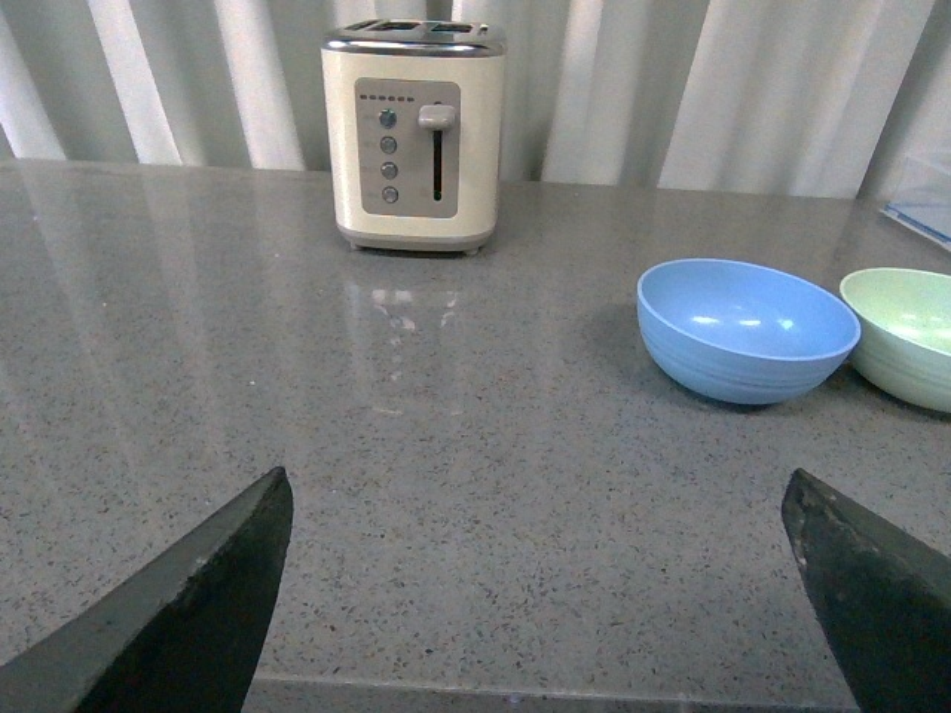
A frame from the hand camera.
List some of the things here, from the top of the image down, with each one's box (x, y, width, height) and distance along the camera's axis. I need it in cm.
- cream toaster: [321, 19, 184, 232], 46.9 cm
- clear plastic container: [883, 152, 68, 98], 73.9 cm
- blue bowl: [637, 258, 223, 146], 42.5 cm
- light green bowl: [840, 267, 111, 146], 34.7 cm

